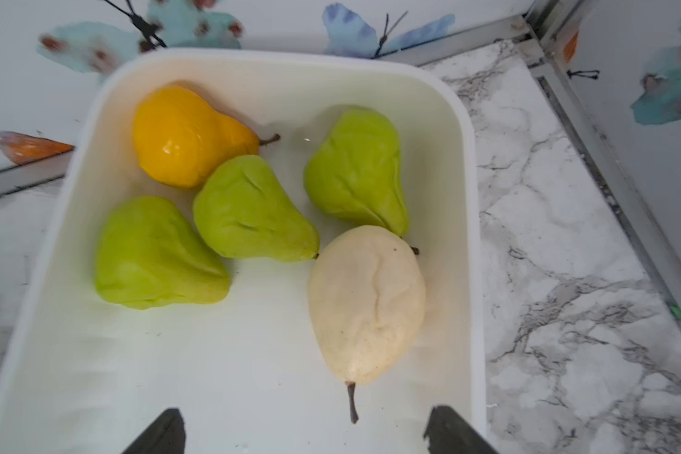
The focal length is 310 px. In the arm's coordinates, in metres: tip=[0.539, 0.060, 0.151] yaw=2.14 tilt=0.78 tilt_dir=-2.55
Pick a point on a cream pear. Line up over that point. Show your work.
Cream pear: pixel (367, 301)
Spot straight below the gripper: (304, 389)
Error right in the image: about 0.035 m
Error up in the image: about 0.048 m
Image right, in the arm's axes = (cos(yaw), sin(yaw)) = (cos(2.14), sin(2.14)) = (-0.539, 0.842)
Image up, in the arm's axes = (-sin(yaw), cos(yaw)) = (-0.842, -0.539)
Move = error right * image right + error up * image up = 0.035 * (-0.539, 0.842) + 0.048 * (-0.842, -0.539) = (-0.059, 0.004) m
New position = tip + move = (0.539, 0.060) + (-0.059, 0.004) = (0.480, 0.064) m
Distance to move = sqrt((-0.059)^2 + 0.004^2) = 0.059 m
Lined up before moving (within 0.02 m)? 0.059 >= 0.02, so no
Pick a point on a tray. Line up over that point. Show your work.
Tray: pixel (66, 359)
Spot straight below the gripper: (304, 389)
Error right in the image: about -0.152 m
Error up in the image: about 0.017 m
Image right, in the arm's axes = (cos(yaw), sin(yaw)) = (cos(2.14), sin(2.14)) = (-0.539, 0.842)
Image up, in the arm's axes = (-sin(yaw), cos(yaw)) = (-0.842, -0.539)
Move = error right * image right + error up * image up = -0.152 * (-0.539, 0.842) + 0.017 * (-0.842, -0.539) = (0.068, -0.137) m
New position = tip + move = (0.539, 0.060) + (0.068, -0.137) = (0.607, -0.077) m
Distance to move = sqrt(0.068^2 + (-0.137)^2) = 0.153 m
Lined up before moving (within 0.02 m)? 0.153 >= 0.02, so no
